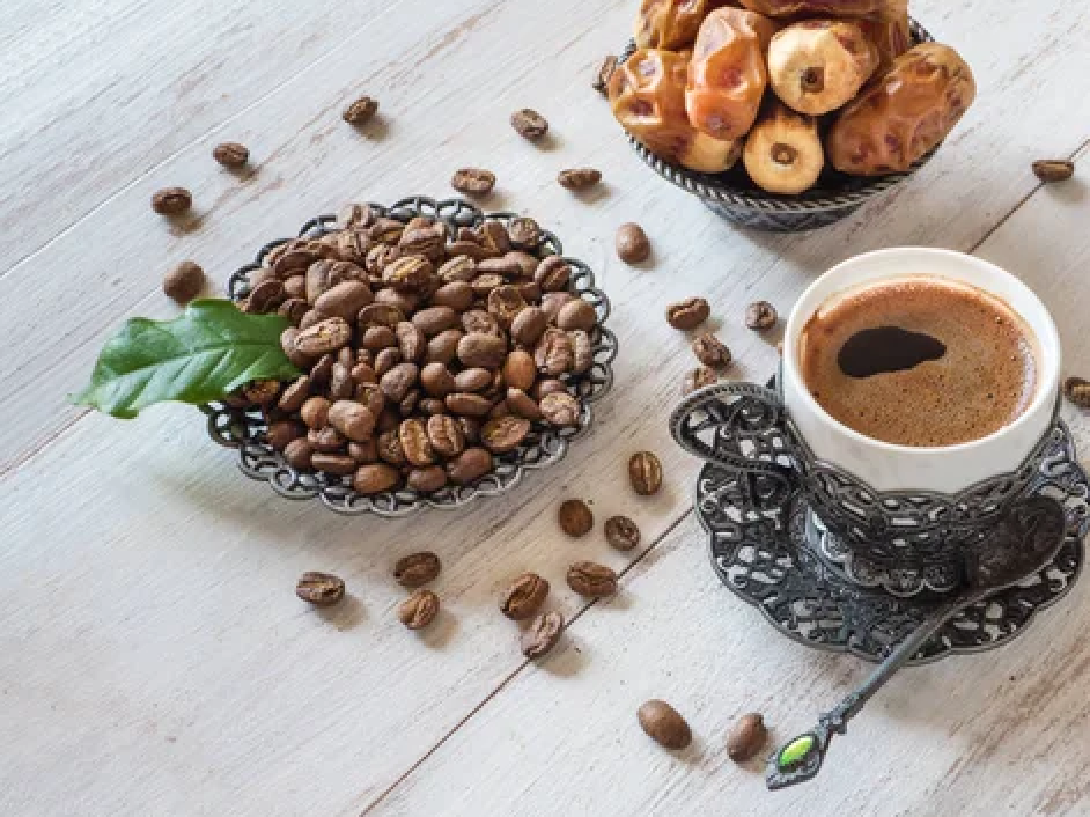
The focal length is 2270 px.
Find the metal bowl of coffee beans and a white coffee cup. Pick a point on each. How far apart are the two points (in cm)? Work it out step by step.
Metal bowl of coffee beans: pixel (417, 359), depth ≈ 57.6 cm
White coffee cup: pixel (906, 457), depth ≈ 49.1 cm
Offset across the image ≈ 11.8 cm
Depth offset = 57.6 - 49.1 = 8.5 cm
Total distance = √(offset across the image² + depth offset²) = √(11.8² + 8.5²) = 14.5 cm
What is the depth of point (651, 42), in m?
0.598
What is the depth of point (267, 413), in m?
0.571
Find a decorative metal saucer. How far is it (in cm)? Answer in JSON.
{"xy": [413, 501], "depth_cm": 55.8}
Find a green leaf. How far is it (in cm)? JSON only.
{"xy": [186, 359], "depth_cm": 56.3}
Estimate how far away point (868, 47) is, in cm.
57.4
